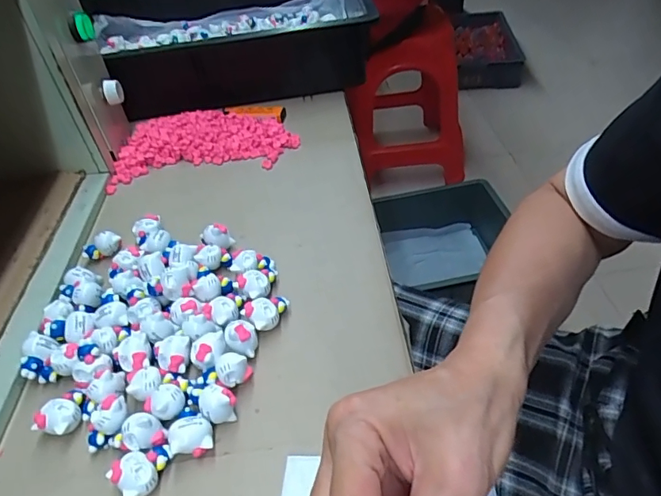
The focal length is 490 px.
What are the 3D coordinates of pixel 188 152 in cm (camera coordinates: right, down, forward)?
(-16.0, -10.7, 54.7)

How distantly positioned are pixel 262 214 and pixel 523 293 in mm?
274

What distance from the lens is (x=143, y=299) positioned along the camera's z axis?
37.1cm

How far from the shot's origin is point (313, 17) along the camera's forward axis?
2.484 ft

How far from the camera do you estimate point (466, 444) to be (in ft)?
0.606

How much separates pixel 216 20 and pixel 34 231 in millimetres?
507

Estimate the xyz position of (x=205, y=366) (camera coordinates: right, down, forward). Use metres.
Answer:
(-0.084, 0.080, 0.329)

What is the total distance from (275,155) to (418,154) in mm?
1046

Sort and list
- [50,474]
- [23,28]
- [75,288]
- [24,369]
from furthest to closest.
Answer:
1. [23,28]
2. [75,288]
3. [24,369]
4. [50,474]

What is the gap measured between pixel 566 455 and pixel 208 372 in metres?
0.305

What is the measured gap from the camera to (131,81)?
0.587 m

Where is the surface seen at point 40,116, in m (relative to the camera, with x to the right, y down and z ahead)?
(-0.291, -0.132, 0.488)

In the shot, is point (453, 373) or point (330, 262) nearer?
point (453, 373)

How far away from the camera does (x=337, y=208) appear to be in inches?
18.73

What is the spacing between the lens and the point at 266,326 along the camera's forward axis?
35.6 cm

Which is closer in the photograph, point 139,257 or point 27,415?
point 27,415

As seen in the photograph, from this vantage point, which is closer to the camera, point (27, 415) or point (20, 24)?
point (27, 415)

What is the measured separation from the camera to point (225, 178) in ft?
1.722

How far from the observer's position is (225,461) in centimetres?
29.7

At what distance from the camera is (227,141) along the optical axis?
0.549 m

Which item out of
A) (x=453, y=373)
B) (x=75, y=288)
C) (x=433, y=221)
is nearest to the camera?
(x=453, y=373)

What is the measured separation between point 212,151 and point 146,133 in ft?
0.296

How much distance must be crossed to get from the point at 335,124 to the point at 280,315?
0.981 feet
